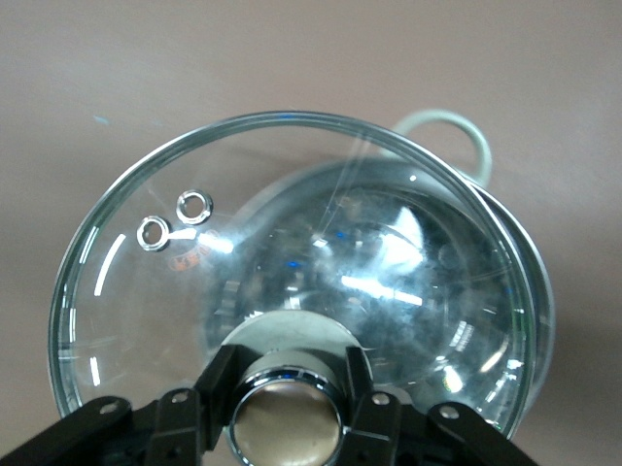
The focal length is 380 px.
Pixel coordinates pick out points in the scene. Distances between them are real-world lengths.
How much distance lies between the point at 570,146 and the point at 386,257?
25.1cm

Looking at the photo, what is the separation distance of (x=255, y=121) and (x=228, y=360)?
4.54 inches

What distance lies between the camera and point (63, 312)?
19.4 cm

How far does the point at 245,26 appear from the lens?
0.350 metres

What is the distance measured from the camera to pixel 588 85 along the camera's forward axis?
0.348 m

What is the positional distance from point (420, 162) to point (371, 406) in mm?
129

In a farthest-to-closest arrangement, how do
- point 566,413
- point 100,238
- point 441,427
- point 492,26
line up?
point 566,413
point 492,26
point 100,238
point 441,427

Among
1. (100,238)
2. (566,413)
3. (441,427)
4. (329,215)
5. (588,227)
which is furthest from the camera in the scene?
(566,413)

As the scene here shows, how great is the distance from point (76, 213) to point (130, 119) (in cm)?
11.2

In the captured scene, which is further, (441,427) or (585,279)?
(585,279)

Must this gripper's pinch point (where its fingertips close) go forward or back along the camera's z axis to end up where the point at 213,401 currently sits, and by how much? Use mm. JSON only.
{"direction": "back", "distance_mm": 39}

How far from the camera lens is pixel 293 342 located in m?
0.162

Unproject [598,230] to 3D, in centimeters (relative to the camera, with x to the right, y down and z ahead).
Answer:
(27.9, -0.7, 36.7)

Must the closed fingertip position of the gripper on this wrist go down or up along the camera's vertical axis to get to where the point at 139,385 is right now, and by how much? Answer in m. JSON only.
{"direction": "down", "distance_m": 0.026}

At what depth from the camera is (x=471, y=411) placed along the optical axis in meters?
0.109

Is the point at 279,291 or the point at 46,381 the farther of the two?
the point at 46,381

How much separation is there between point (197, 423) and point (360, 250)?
0.160 meters

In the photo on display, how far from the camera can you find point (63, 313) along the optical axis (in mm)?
194

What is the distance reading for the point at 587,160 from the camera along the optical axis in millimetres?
358

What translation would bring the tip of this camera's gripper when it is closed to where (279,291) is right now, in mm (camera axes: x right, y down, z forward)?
(-12, -28, 76)

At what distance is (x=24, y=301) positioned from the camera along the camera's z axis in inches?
15.75

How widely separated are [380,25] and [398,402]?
0.339 meters

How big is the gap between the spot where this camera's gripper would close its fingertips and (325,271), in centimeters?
9.0

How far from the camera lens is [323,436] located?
0.446ft

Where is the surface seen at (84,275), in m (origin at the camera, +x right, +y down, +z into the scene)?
(-0.121, 0.020, 0.196)

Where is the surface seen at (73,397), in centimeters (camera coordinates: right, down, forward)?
(-12.8, 8.6, 19.9)

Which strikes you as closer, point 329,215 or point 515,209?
point 329,215
